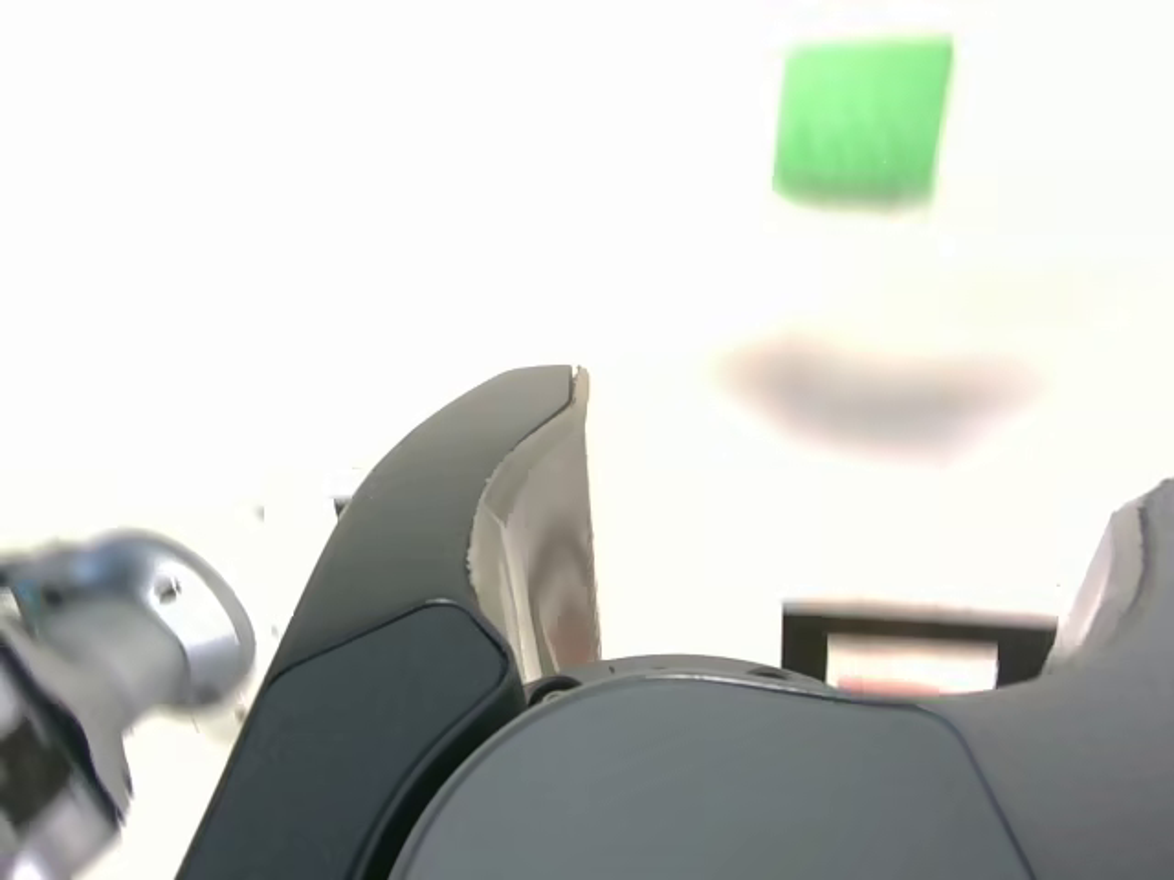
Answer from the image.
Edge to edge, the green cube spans 4.7 cm.
